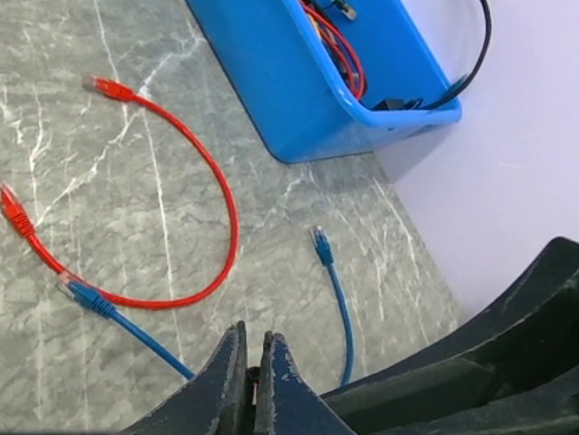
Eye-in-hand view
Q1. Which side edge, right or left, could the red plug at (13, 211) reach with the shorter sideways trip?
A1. left

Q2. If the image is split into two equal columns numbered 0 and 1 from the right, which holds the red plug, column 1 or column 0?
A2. column 1

